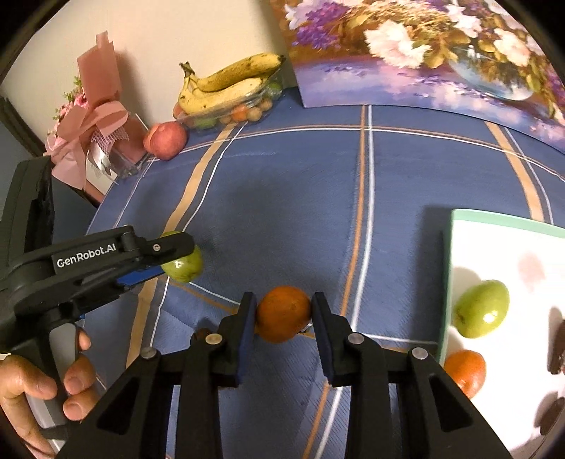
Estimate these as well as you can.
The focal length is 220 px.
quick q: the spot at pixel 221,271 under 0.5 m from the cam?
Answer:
yes
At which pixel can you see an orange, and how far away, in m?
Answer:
283,313, 0.11 m
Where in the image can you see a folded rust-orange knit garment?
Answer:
This photo doesn't show any folded rust-orange knit garment.
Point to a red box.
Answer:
I can't tell, because I don't see any red box.
